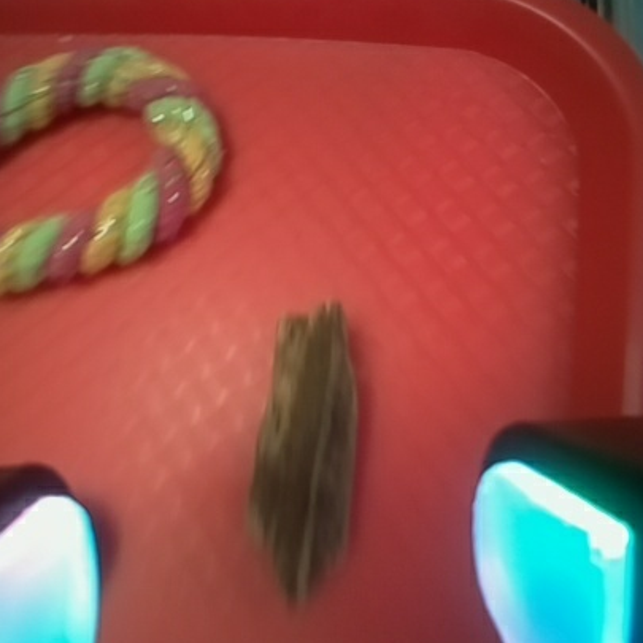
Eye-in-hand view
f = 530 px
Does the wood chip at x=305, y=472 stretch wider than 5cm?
Nope
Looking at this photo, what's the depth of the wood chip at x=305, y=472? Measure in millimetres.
122
